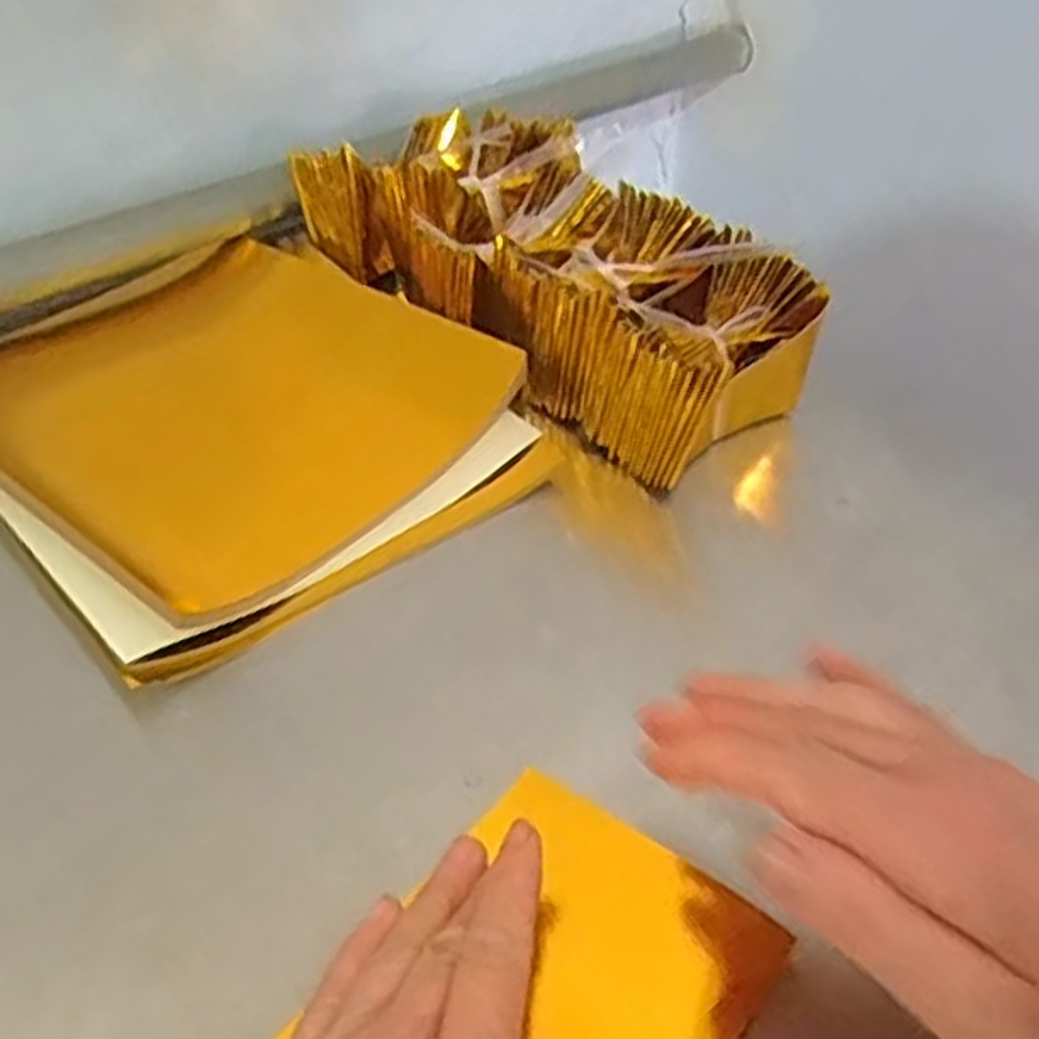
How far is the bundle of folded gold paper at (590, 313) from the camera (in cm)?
56.3
